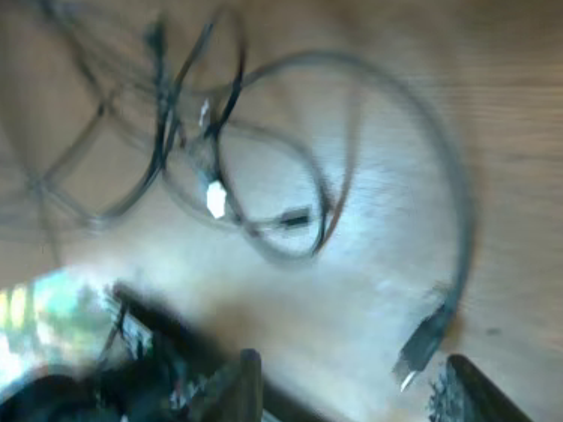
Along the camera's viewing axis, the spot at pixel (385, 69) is 21.0 centimeters out.
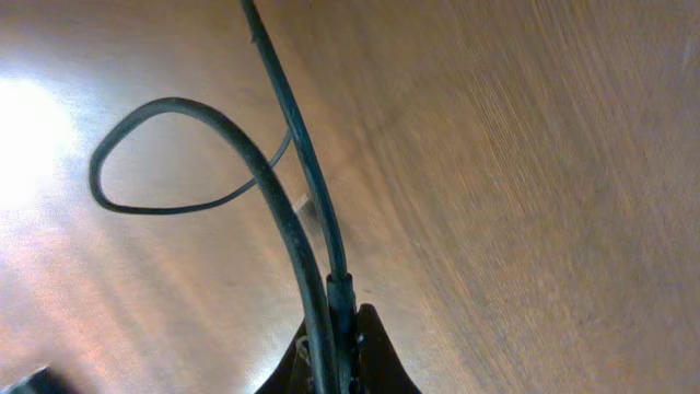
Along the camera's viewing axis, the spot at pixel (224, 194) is 27.2 centimeters out.
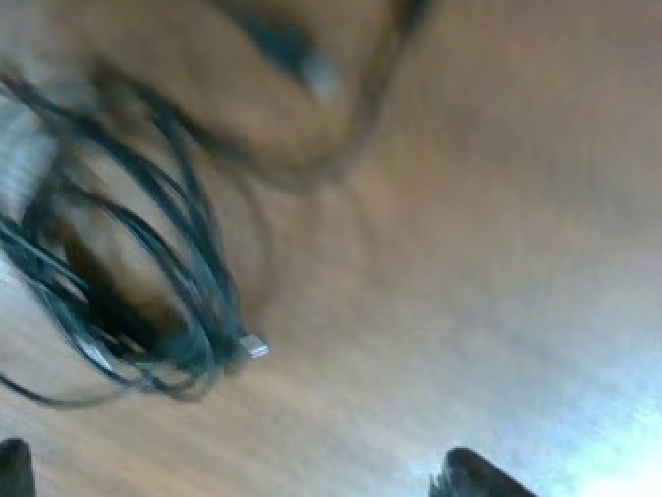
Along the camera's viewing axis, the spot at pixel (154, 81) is 23.5 centimeters out.
